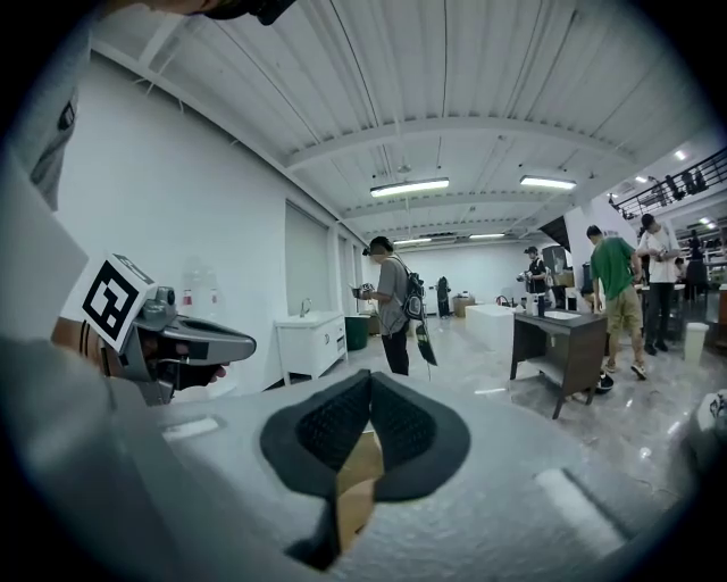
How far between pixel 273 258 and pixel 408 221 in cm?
348.4

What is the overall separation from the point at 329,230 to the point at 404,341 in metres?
3.023

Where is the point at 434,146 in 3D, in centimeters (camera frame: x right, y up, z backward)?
(88.9, 186.5, -183.0)

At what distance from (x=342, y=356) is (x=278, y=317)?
1.223m

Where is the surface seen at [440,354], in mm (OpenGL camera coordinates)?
(1174, -1102, -2559)

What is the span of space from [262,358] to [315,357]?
22.49 inches

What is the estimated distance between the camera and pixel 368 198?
3.208m

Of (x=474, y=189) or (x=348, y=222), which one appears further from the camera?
(x=348, y=222)

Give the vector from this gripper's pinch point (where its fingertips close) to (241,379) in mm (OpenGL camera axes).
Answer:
(-1192, -831, -1193)

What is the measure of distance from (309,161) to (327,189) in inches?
39.30

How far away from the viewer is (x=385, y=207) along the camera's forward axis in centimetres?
345.1

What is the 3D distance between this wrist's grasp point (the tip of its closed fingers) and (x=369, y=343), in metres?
3.577

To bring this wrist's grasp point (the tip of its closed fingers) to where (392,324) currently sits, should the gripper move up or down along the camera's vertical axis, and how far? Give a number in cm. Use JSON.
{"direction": "down", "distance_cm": 26.7}

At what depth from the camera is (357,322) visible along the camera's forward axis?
9.676 ft

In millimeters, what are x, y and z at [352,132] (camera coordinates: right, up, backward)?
(-174, 1789, -1604)

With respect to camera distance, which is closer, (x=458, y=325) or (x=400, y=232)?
(x=458, y=325)

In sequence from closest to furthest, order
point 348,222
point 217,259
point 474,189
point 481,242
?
point 217,259, point 474,189, point 348,222, point 481,242

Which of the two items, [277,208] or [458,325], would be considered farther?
[458,325]

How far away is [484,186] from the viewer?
2.697 meters

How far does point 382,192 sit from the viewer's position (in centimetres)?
243.7

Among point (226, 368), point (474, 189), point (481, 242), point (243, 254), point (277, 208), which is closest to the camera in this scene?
point (226, 368)

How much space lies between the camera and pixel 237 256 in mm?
1428

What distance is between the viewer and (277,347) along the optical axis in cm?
183.6

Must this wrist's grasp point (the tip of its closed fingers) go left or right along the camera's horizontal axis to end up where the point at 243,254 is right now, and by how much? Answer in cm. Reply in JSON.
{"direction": "left", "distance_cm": 124.0}

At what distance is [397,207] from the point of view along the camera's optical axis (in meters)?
3.395

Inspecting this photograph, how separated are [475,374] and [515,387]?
508mm

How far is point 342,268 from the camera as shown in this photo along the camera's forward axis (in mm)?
4301
